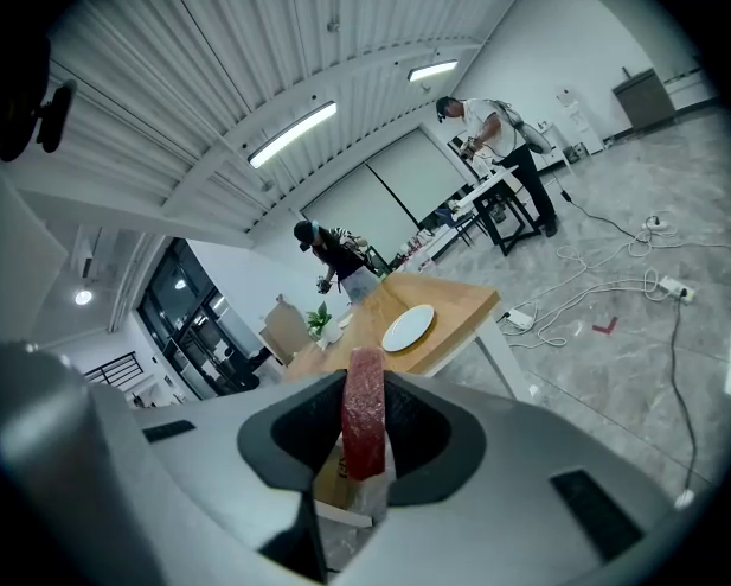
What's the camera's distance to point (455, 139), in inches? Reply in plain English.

Measured from the camera, point (455, 139) is 118.9in away.

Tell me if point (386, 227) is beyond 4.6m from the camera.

no

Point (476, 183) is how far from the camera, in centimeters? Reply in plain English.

Seen from the camera, point (476, 183) lies at a depth of 338.3cm.

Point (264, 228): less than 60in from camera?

no

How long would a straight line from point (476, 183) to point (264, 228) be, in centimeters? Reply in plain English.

Measured in 3D, the distance from point (476, 183) to point (264, 228) is 486.6cm.

